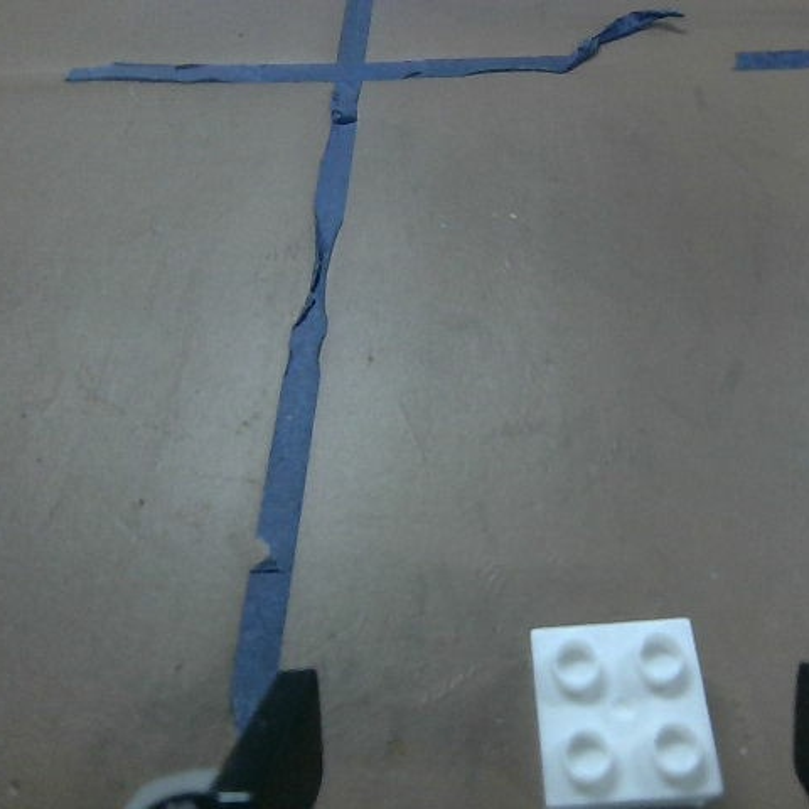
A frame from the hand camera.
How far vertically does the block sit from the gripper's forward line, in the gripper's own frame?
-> up: 0.006 metres
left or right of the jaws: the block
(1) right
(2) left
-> 1
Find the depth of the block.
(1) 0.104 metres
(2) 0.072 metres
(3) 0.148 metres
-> 3
